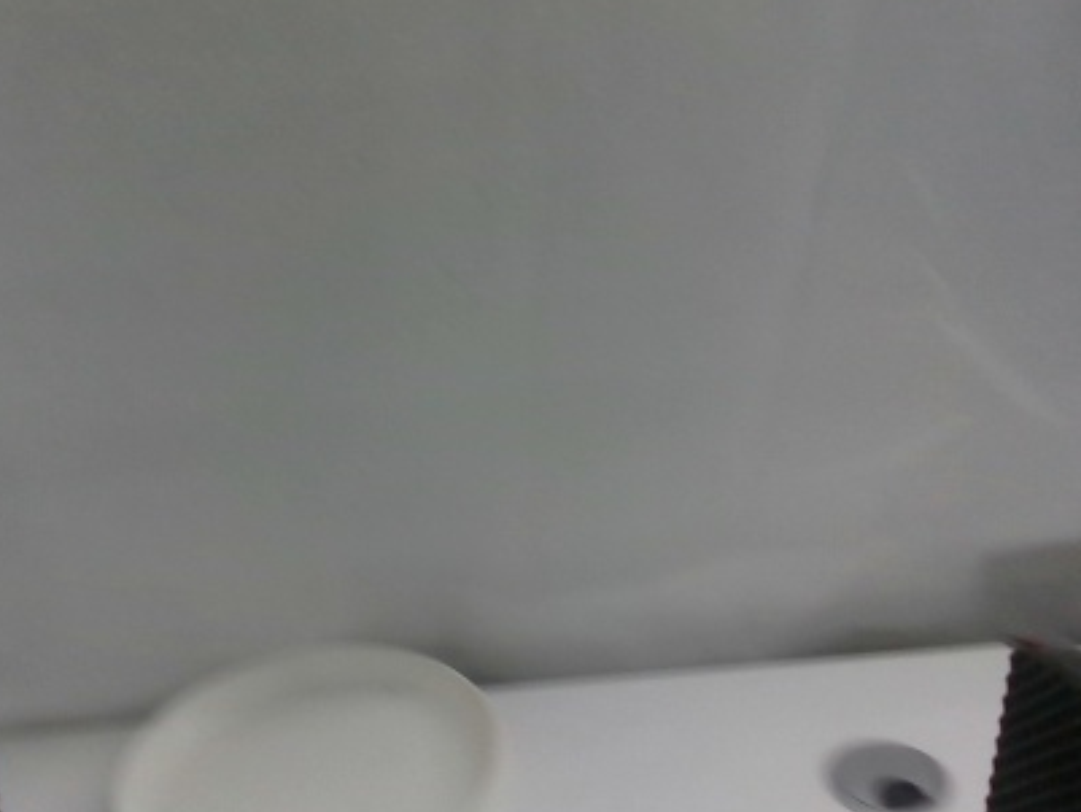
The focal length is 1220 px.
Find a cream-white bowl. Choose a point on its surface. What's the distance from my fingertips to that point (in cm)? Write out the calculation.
Where the fingertips would meet: pixel (512, 753), depth ≈ 11.9 cm
Cream-white bowl: pixel (308, 802), depth ≈ 58.9 cm
Forward = object depth - fingertip depth = 58.9 - 11.9 = 47.0 cm
Right of the fingertips ≈ -6.9 cm
Down from the fingertips ≈ 15.0 cm
Distance = √(forward² + right² + down²) = √(47.0² + (-6.9)² + 15.0²) = 49.8 cm
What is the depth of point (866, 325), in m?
0.639
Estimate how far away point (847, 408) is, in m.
0.656
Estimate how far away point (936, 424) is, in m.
0.670
